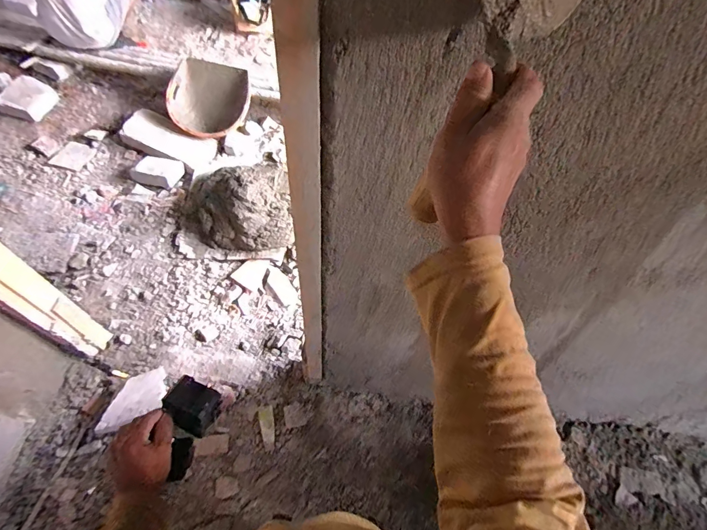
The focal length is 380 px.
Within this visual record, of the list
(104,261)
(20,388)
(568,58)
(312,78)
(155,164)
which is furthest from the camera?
(155,164)

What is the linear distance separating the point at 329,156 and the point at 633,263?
47.3cm

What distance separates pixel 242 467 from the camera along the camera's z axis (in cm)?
125.2

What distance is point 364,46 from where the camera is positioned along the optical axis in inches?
13.92

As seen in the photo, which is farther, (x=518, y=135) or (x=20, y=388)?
(x=20, y=388)

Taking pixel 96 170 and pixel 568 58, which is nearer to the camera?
pixel 568 58

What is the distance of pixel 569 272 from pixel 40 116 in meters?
2.544

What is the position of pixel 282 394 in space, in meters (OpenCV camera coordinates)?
(-0.254, 0.464, 1.360)

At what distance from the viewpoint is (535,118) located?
0.390 metres

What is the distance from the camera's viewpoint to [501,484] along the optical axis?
0.260 m

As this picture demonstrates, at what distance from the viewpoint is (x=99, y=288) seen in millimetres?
1555

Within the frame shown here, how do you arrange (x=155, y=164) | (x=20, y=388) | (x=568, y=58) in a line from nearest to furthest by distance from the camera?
(x=568, y=58), (x=20, y=388), (x=155, y=164)

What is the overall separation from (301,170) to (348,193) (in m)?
0.071

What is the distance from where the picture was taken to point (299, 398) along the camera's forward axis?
4.415ft

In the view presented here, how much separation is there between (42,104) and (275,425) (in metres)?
2.081

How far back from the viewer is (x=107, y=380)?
1320 millimetres

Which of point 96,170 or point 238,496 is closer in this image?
point 238,496

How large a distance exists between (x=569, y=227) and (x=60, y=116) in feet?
8.149

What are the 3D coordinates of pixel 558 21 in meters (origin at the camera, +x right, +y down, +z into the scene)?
(0.163, -0.193, 0.301)

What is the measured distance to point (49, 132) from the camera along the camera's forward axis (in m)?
1.967

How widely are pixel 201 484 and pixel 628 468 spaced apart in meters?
1.383

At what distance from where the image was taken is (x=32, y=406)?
3.834ft

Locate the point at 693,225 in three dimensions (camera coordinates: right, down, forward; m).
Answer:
(0.438, -0.051, 0.489)
